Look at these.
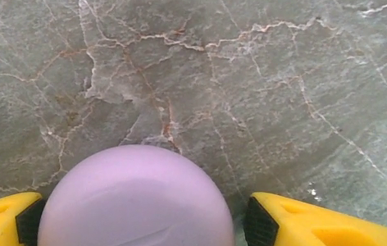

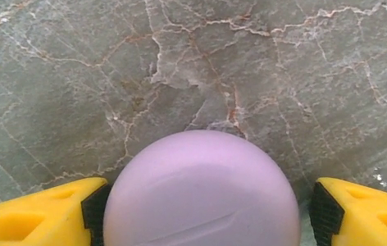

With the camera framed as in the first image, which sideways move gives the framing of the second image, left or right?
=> left
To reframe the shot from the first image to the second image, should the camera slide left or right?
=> left
